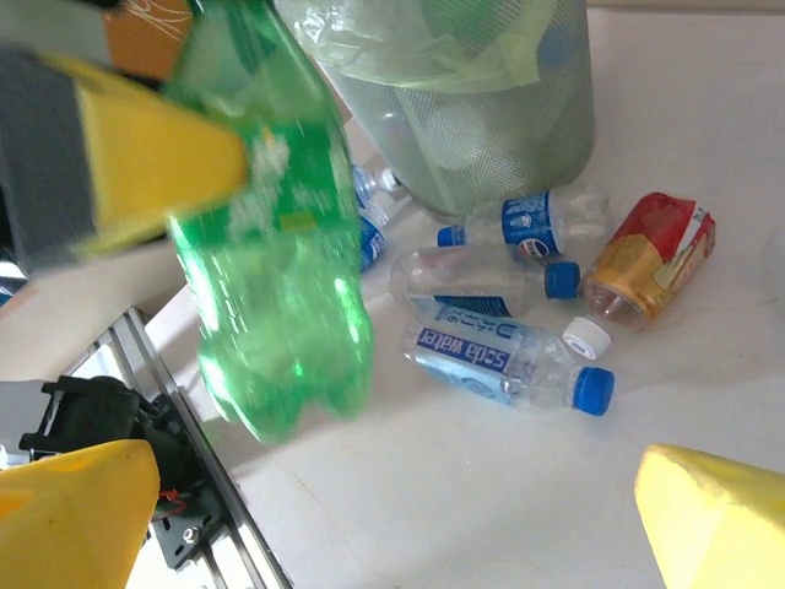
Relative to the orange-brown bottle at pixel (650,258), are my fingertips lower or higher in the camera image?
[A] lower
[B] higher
[A] lower
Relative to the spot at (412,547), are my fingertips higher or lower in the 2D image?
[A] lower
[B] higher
[B] higher
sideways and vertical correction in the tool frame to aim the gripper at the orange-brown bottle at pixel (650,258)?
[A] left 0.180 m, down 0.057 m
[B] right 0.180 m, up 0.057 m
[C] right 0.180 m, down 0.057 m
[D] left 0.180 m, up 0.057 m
[C] right 0.180 m, down 0.057 m
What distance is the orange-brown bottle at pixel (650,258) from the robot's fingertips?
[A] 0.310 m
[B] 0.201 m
[A] 0.310 m
